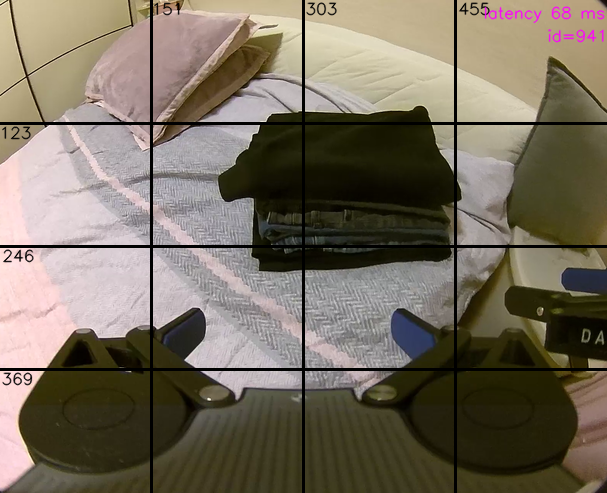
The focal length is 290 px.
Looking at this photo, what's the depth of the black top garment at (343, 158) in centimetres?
45.0
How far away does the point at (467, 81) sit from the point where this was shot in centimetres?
58.0
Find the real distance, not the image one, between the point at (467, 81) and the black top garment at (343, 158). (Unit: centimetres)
49.6
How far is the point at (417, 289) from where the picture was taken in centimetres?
42.7
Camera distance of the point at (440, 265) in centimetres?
46.3
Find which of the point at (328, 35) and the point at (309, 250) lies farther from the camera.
point at (328, 35)
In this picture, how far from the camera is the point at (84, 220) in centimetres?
53.2
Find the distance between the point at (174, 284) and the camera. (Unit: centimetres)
44.8
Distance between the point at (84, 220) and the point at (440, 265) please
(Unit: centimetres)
76.8
